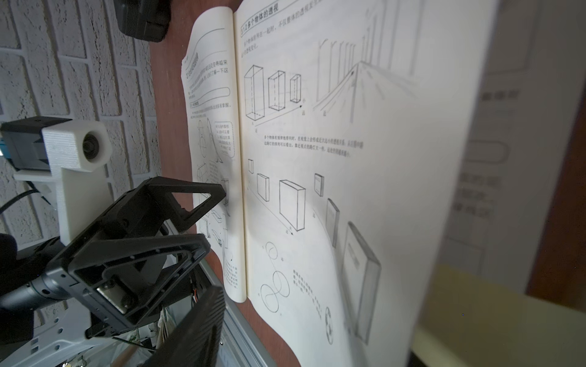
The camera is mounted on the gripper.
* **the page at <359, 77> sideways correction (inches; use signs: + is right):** +1.4
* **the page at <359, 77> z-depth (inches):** 3.8
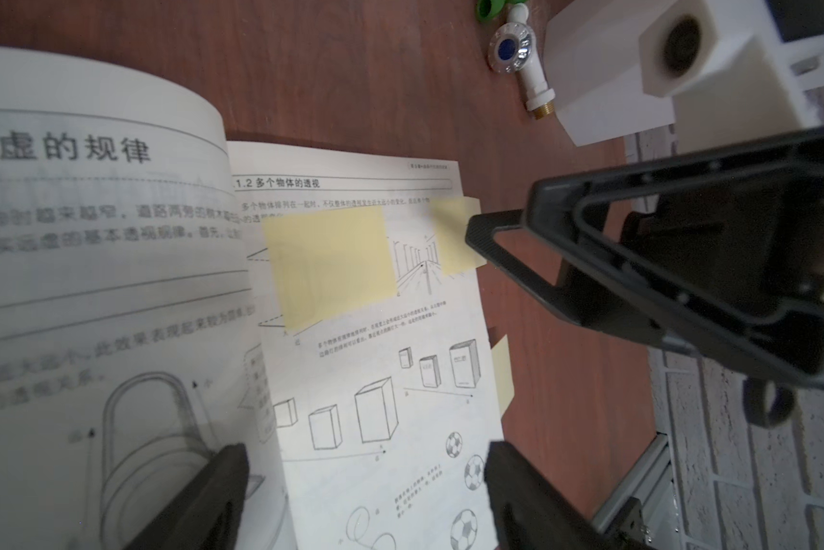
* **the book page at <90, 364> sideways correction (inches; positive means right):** -3.0
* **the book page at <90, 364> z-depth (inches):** 3.4
